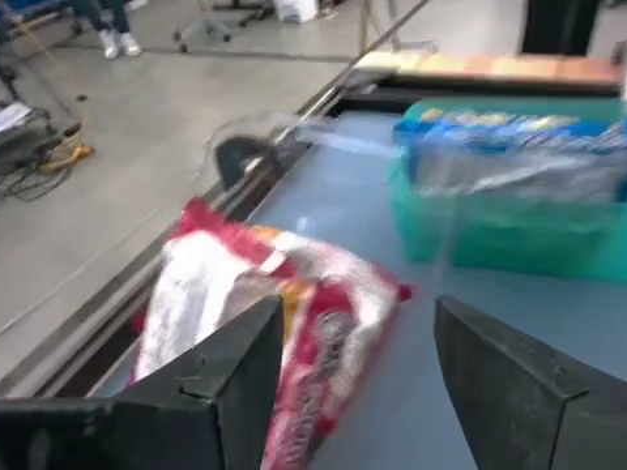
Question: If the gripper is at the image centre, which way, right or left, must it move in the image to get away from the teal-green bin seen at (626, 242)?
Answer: left

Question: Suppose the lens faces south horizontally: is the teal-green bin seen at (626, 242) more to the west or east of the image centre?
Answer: west

